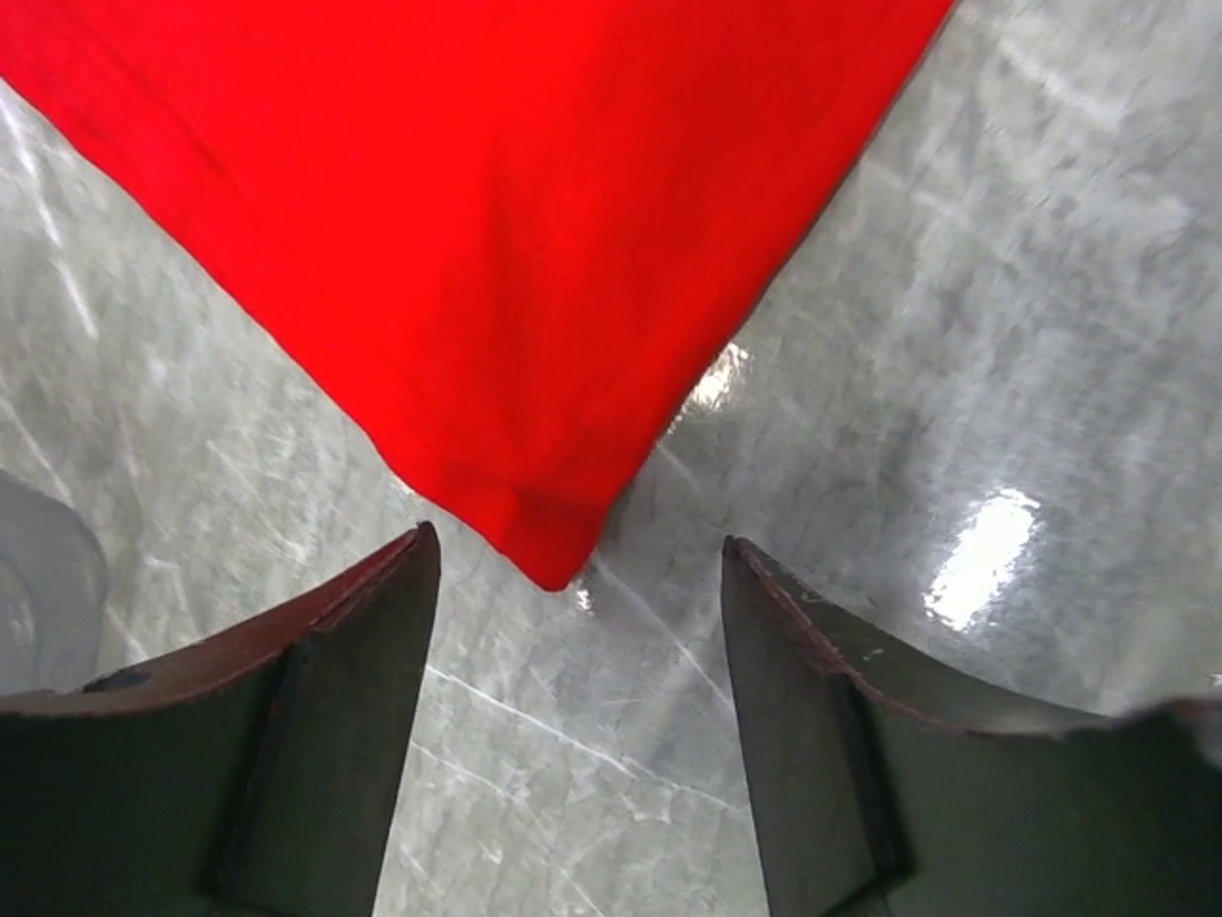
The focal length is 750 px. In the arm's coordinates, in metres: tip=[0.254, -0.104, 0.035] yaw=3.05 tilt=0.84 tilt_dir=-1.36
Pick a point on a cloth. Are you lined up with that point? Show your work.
Cloth: at (503, 214)
Going straight down, the gripper lands at: (622, 528)
Error right in the picture ≈ -0.028 m
Error up in the picture ≈ 0.073 m
Picture right, in the arm's axes = (cos(yaw), sin(yaw)) = (cos(3.05), sin(3.05)) = (-0.996, 0.091)
Picture up, in the arm's axes = (-sin(yaw), cos(yaw)) = (-0.091, -0.996)
Move = error right · picture right + error up · picture up = -0.028 · (-0.996, 0.091) + 0.073 · (-0.091, -0.996) = (0.021, -0.075) m
Target = tip + move = (0.254, -0.104) + (0.021, -0.075) = (0.275, -0.179) m
Distance to move = √(0.021² + (-0.075)²) = 0.078 m
Lined up (within 0.02 m)? 0.078 ≥ 0.02, so no
